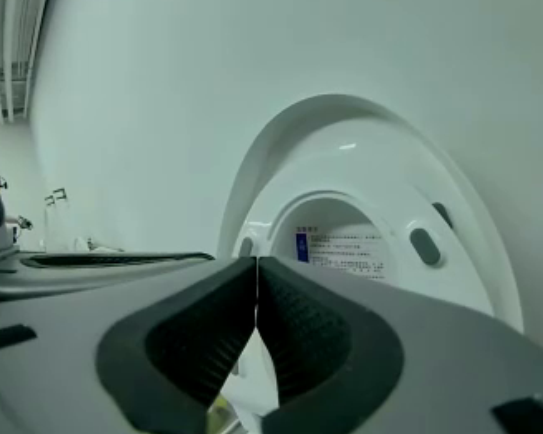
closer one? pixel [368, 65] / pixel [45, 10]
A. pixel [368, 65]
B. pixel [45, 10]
A
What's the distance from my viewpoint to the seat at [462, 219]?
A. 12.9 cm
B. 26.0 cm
B
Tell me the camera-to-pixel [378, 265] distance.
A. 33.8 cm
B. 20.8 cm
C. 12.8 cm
A
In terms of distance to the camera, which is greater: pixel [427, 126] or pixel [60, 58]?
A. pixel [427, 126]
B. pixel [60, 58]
B
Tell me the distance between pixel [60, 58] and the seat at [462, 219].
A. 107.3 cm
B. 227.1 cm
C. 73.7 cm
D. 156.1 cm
D
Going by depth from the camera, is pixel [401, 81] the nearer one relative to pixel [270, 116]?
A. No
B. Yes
B
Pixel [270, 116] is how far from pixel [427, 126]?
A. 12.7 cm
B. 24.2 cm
B
